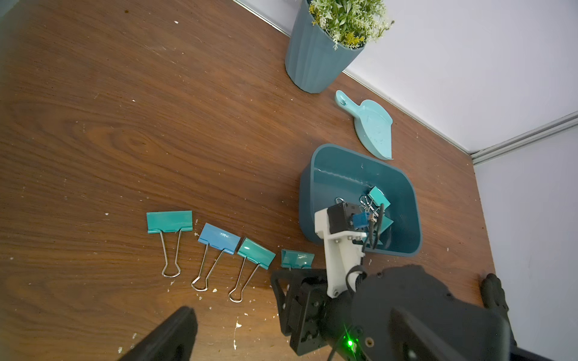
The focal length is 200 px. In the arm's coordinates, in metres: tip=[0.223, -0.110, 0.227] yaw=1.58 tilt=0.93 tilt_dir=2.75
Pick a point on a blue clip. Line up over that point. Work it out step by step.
Blue clip: at (213, 237)
Going straight down, the gripper lands at: (216, 284)
Offset right in the image ≈ -0.012 m
Offset up in the image ≈ 0.057 m
Image right, in the arm's axes = (cos(yaw), sin(yaw)) = (cos(1.58), sin(1.58)) = (-0.009, 1.000)
Image up, in the arm's axes = (-sin(yaw), cos(yaw)) = (-1.000, -0.009)
Move = offset right × image right + offset up × image up = -0.012 × (-0.009, 1.000) + 0.057 × (-1.000, -0.009) = (-0.057, -0.013) m
Target = tip + move = (0.223, -0.110) + (-0.057, -0.013) = (0.166, -0.123) m
Distance to move = √((-0.057)² + (-0.013)²) = 0.058 m
Already lined up (within 0.02 m)? 0.058 ≥ 0.02, so no
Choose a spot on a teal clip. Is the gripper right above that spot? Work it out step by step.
Teal clip: at (251, 251)
Going straight down, the gripper lands at: (216, 284)
Offset right in the image ≈ 0.042 m
Offset up in the image ≈ 0.042 m
Image right, in the arm's axes = (cos(yaw), sin(yaw)) = (cos(1.58), sin(1.58)) = (-0.009, 1.000)
Image up, in the arm's axes = (-sin(yaw), cos(yaw)) = (-1.000, -0.009)
Move = offset right × image right + offset up × image up = 0.042 × (-0.009, 1.000) + 0.042 × (-1.000, -0.009) = (-0.042, 0.042) m
Target = tip + move = (0.223, -0.110) + (-0.042, 0.042) = (0.181, -0.068) m
Distance to move = √((-0.042)² + 0.042²) = 0.059 m
Lined up (within 0.02 m)? 0.059 ≥ 0.02, so no
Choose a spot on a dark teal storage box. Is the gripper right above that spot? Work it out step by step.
Dark teal storage box: at (342, 173)
Going straight down, the gripper lands at: (216, 284)
Offset right in the image ≈ 0.228 m
Offset up in the image ≈ 0.197 m
Image right, in the arm's axes = (cos(yaw), sin(yaw)) = (cos(1.58), sin(1.58)) = (-0.009, 1.000)
Image up, in the arm's axes = (-sin(yaw), cos(yaw)) = (-1.000, -0.009)
Move = offset right × image right + offset up × image up = 0.228 × (-0.009, 1.000) + 0.197 × (-1.000, -0.009) = (-0.199, 0.226) m
Target = tip + move = (0.223, -0.110) + (-0.199, 0.226) = (0.024, 0.116) m
Distance to move = √((-0.199)² + 0.226²) = 0.301 m
Lined up (within 0.02 m)? 0.301 ≥ 0.02, so no
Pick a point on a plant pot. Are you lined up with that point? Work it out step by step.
Plant pot: at (316, 63)
Going straight down, the gripper lands at: (216, 284)
Offset right in the image ≈ 0.126 m
Offset up in the image ≈ 0.363 m
Image right, in the arm's axes = (cos(yaw), sin(yaw)) = (cos(1.58), sin(1.58)) = (-0.009, 1.000)
Image up, in the arm's axes = (-sin(yaw), cos(yaw)) = (-1.000, -0.009)
Move = offset right × image right + offset up × image up = 0.126 × (-0.009, 1.000) + 0.363 × (-1.000, -0.009) = (-0.364, 0.123) m
Target = tip + move = (0.223, -0.110) + (-0.364, 0.123) = (-0.141, 0.013) m
Distance to move = √((-0.364)² + 0.123²) = 0.384 m
Lined up (within 0.02 m)? 0.384 ≥ 0.02, so no
